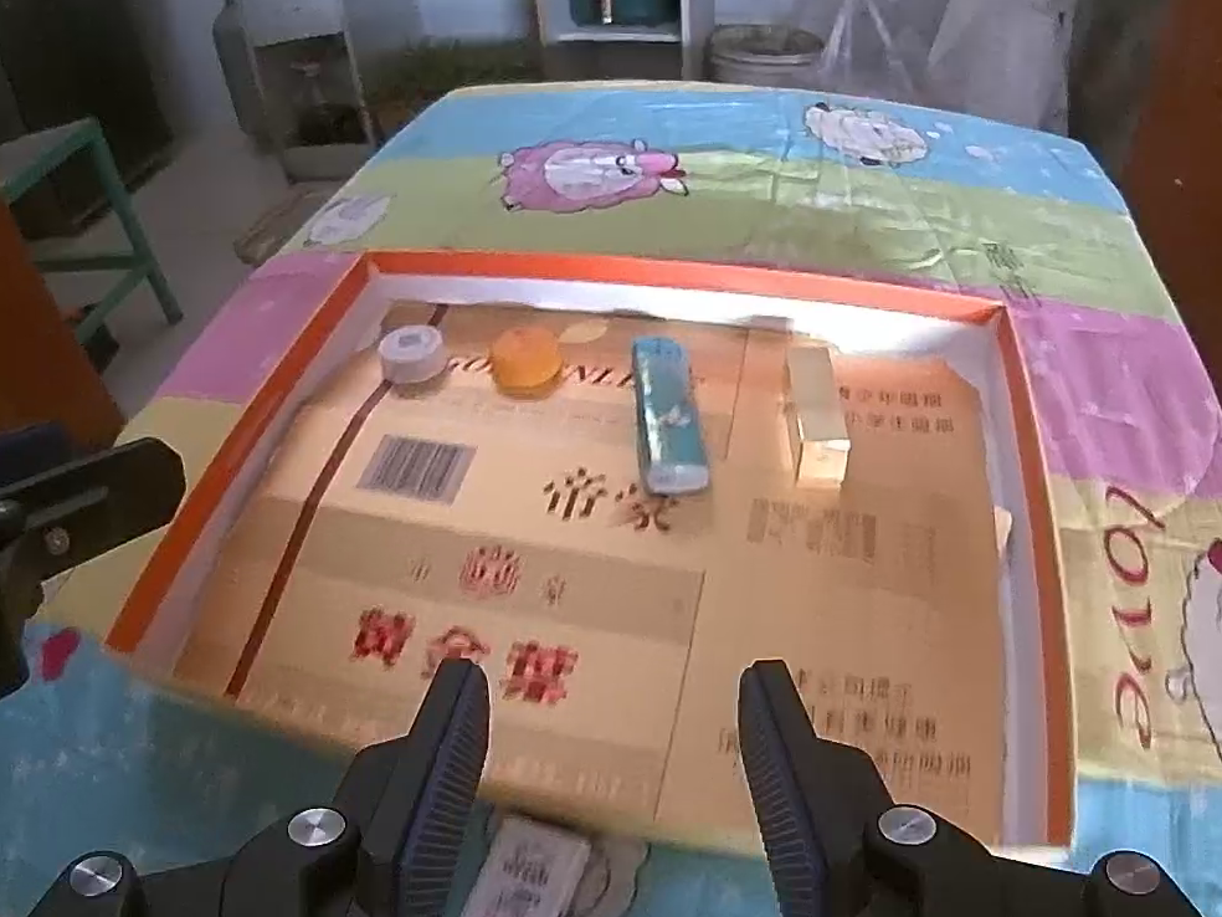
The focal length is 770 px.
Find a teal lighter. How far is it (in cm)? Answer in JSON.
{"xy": [668, 416], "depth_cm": 28.0}
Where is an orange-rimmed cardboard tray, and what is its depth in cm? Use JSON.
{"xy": [1038, 501], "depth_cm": 23.3}
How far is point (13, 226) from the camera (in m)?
0.248
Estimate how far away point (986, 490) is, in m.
0.263
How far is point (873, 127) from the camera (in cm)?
49.0
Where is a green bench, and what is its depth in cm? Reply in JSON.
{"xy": [112, 183], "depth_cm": 126.0}
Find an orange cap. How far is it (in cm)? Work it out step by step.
Location: (525, 360)
Endpoints: (488, 368), (564, 357)
Apparent size = sqrt((564 - 488)^2 + (368 - 357)^2) = 77 px
Actual size ≈ 3.2 cm
Depth = focal length * actual size / apparent size = 770 * 3.2 / 77 = 32.0 cm
